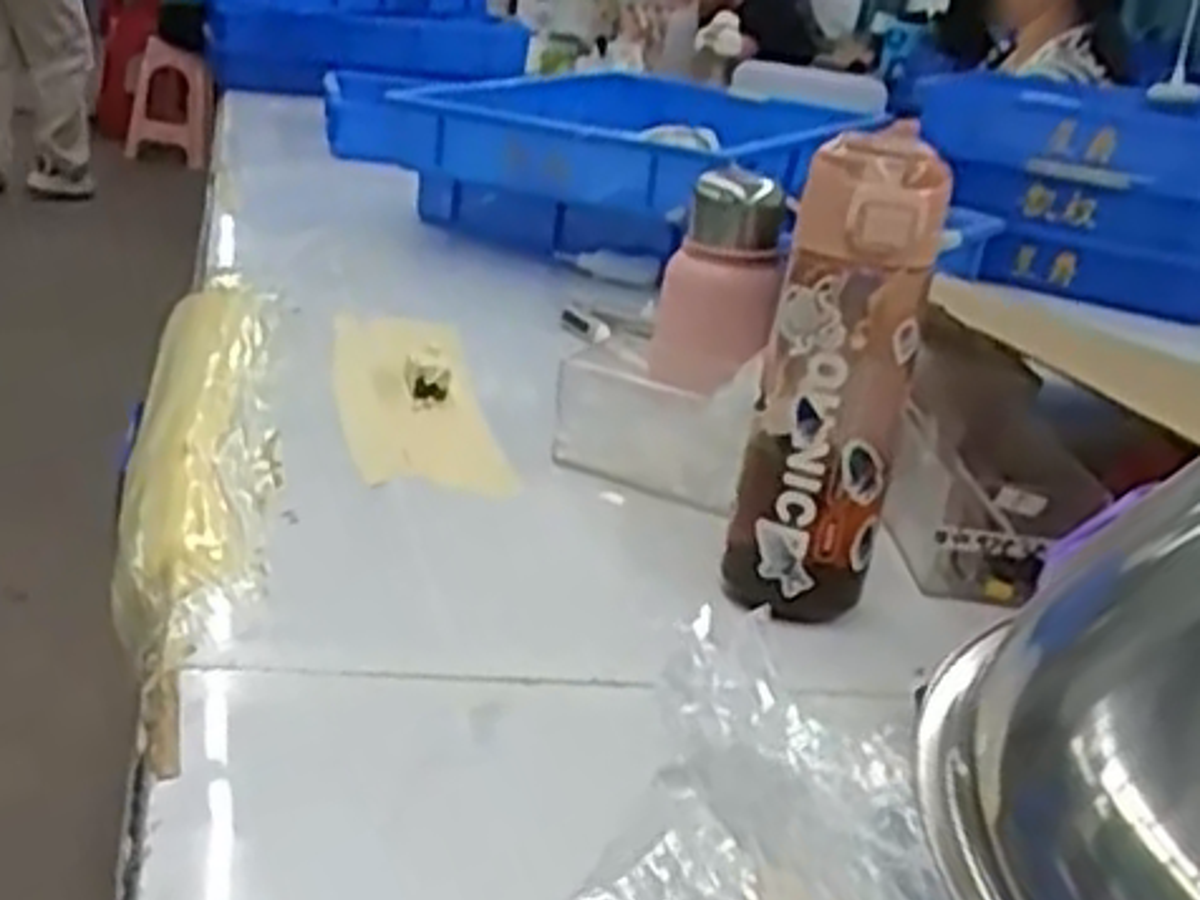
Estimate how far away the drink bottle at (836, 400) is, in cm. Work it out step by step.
Endpoints: (894, 124), (784, 619)
Real size ≈ 25.8 cm
Size in the image = √((894 − 784)² + (619 − 124)²) = 507 px
Focal length ≈ 1440 px
Depth = focal length × real size ÷ size in the image = 1440 × 25.8 ÷ 507 = 73.3 cm
